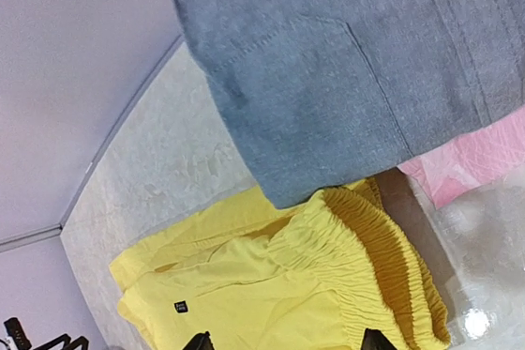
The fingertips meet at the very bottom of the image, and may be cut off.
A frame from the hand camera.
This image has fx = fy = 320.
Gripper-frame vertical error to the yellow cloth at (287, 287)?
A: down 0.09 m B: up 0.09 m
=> A
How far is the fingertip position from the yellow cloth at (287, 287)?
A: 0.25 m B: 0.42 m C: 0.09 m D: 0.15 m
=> D
